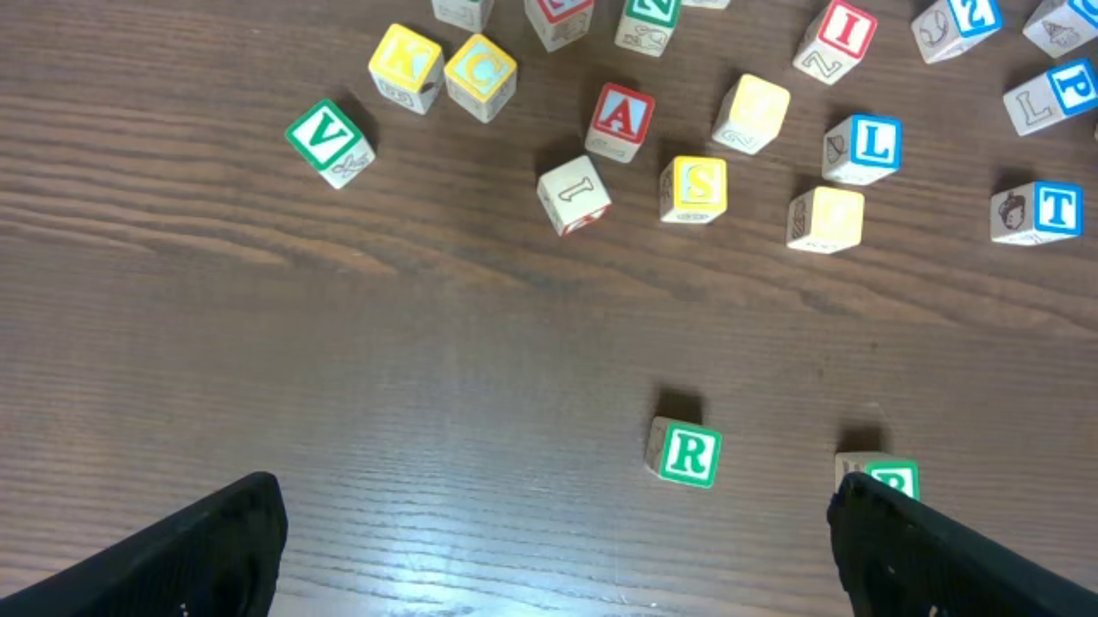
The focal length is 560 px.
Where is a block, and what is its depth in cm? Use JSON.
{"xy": [405, 62], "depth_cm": 29.8}
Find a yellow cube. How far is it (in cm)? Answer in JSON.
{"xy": [829, 208], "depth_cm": 31.1}
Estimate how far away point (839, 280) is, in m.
0.341
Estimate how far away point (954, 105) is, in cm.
35.7
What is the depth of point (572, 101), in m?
0.336
